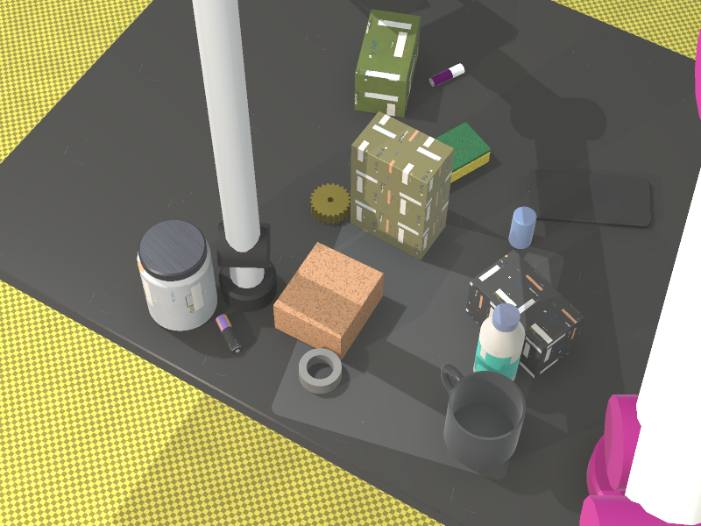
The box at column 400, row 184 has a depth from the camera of 151 cm.
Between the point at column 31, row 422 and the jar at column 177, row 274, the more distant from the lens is the point at column 31, row 422.
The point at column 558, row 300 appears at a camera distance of 150 cm.
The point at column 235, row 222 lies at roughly 143 cm from the camera.
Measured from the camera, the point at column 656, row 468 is 95 cm away.
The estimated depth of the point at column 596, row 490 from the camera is 141 cm.
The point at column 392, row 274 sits 160 cm from the camera.
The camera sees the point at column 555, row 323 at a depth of 148 cm.
